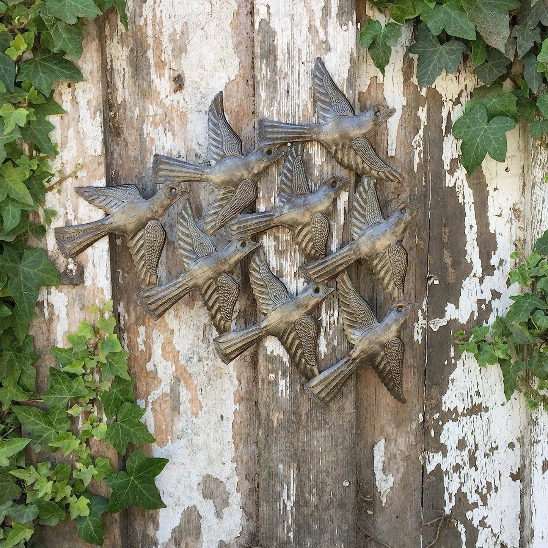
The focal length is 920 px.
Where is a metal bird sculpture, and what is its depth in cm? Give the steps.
Position in the image: (338, 129)
Edges: (262, 120), (402, 177)
Apparent size = sqrt((402 - 262)**2 + (177 - 120)**2) = 151 px
Actual size ~ 17.9 cm
Distance = focal length * actual size / apparent size = 920 * 17.9 / 151 = 109.1 cm
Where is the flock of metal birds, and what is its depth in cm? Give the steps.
Position in the image: (286, 214)
Edges: (77, 190), (404, 280)
Apparent size = sqrt((404 - 77)**2 + (280 - 190)**2) = 339 px
Actual size ~ 40.0 cm
Distance = focal length * actual size / apparent size = 920 * 40.0 / 339 = 108.6 cm
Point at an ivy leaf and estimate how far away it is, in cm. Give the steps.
Position in the image: (481, 136)
Edges: (468, 174), (486, 108)
Apparent size = sqrt((486 - 468)**2 + (174 - 108)**2) = 68 px
Actual size ~ 8.1 cm
Distance = focal length * actual size / apparent size = 920 * 8.1 / 68 = 109.6 cm
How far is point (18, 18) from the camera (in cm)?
104.5
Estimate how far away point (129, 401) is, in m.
1.11
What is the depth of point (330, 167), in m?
1.11
